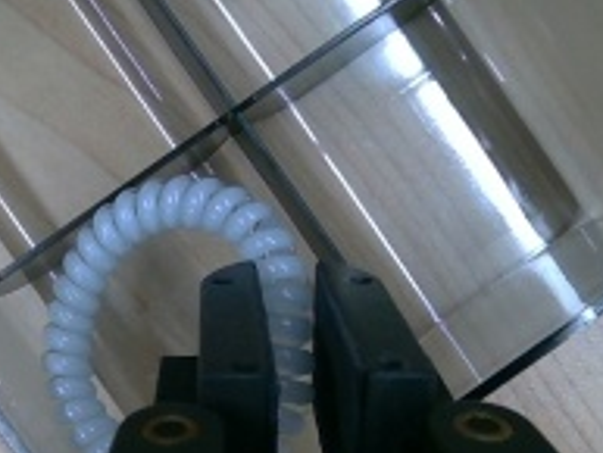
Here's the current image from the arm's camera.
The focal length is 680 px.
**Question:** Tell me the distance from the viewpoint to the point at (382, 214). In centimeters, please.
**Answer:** approx. 15.1cm

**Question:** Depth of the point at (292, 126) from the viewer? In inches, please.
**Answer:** approx. 5.8in

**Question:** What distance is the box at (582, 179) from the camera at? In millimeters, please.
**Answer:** approx. 157mm

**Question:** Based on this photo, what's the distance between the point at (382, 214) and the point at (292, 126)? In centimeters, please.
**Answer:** approx. 2.7cm

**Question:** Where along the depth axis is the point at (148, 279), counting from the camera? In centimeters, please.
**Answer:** approx. 14.3cm

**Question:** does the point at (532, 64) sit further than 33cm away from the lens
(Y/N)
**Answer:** N

